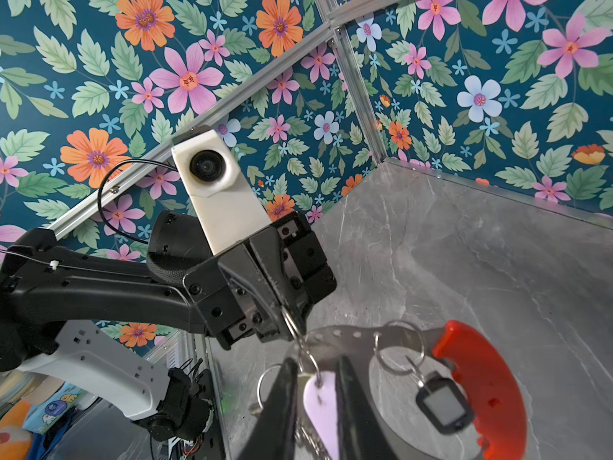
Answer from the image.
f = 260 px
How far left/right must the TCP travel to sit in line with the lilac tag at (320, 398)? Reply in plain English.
For the lilac tag at (320, 398): 0.4 cm to the right.
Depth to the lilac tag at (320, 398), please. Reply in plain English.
About 9.9 cm from the camera.
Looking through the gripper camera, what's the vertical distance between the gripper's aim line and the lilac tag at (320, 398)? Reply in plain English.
1.4 cm down relative to the gripper axis.
